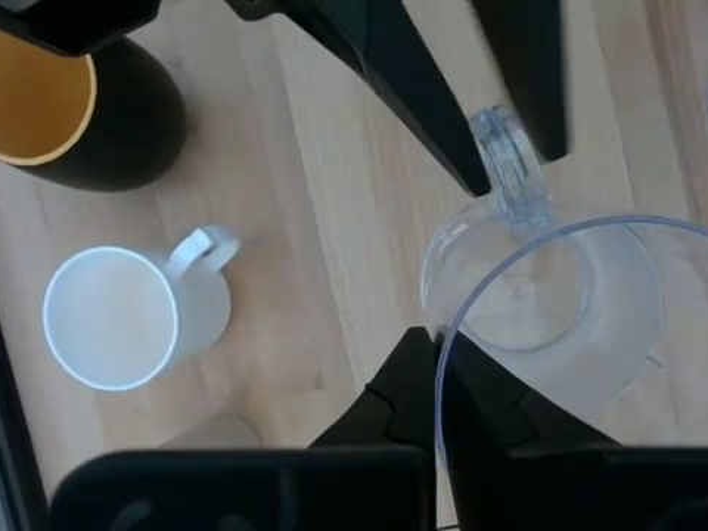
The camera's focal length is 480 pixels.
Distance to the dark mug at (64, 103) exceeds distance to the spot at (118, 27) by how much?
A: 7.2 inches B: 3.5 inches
A
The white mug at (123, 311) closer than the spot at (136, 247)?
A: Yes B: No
A
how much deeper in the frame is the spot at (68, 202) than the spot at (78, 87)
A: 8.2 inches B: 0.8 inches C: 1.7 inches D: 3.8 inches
D
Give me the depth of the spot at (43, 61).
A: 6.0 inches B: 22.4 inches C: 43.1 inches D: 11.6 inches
D
